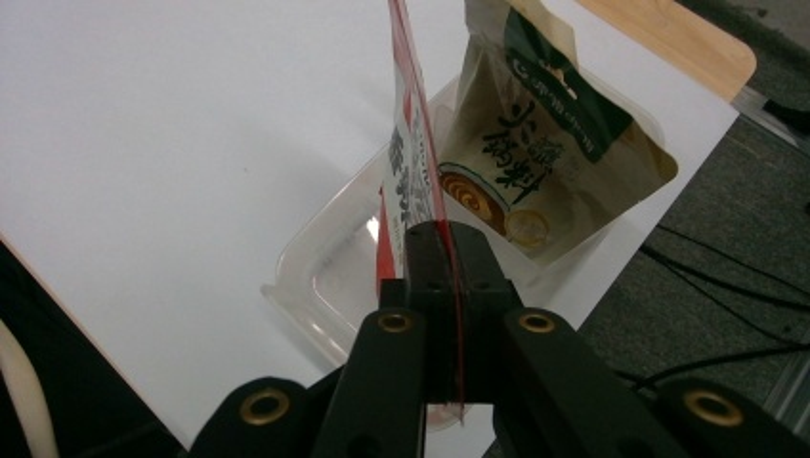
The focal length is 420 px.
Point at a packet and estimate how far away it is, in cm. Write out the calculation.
Pixel: (553, 161)
Edge pixels: (466, 57), (601, 228)
Size in pixels = √((601 − 466)² + (228 − 57)²) = 218 px
Real size ≈ 12.5 cm
Depth = focal length × real size / size in pixels = 420 × 12.5 / 218 = 24.1 cm
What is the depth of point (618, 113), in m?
0.165
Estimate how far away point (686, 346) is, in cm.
95.2
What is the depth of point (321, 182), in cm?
33.8
